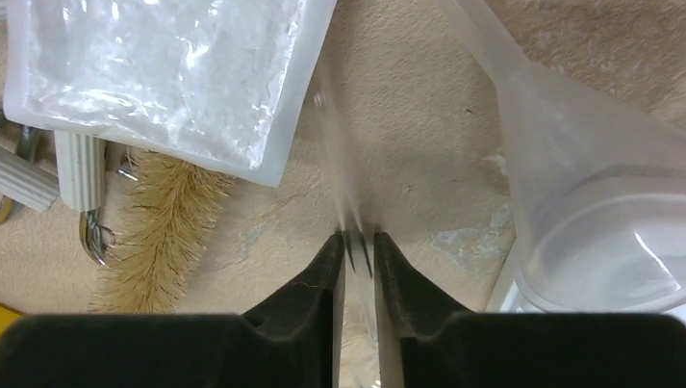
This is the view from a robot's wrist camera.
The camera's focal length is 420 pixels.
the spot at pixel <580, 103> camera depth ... 10.9 cm
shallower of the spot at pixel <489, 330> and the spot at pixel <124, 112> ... the spot at pixel <489, 330>
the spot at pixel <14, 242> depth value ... 14.6 cm
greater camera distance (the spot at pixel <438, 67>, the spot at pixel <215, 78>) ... the spot at pixel <438, 67>
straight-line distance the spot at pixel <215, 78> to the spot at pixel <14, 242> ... 11.0 cm
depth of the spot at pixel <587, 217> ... 12.0 cm
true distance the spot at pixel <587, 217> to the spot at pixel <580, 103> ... 3.4 cm
